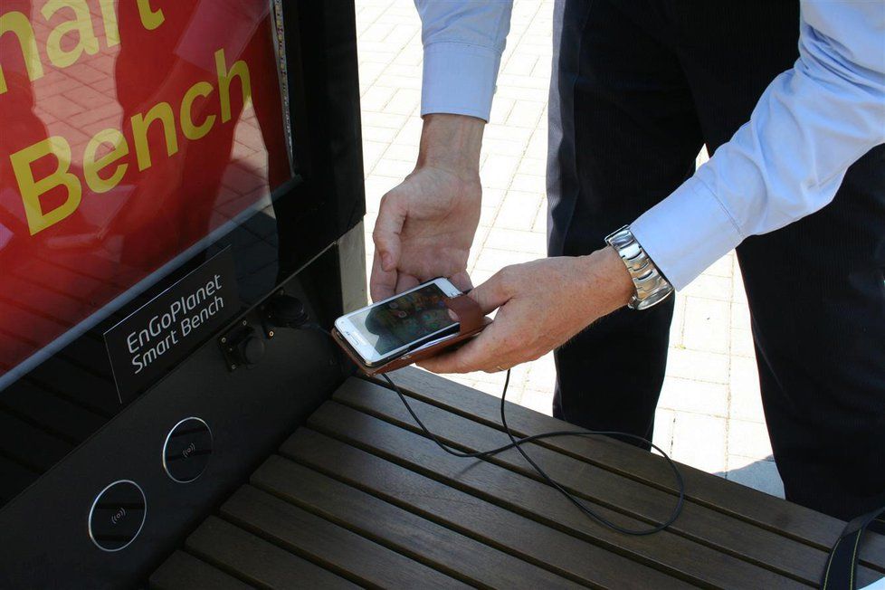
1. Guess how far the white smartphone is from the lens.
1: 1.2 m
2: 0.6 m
1
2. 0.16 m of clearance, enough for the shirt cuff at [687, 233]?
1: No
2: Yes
2
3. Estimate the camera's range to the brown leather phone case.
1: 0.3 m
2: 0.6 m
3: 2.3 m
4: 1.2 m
4
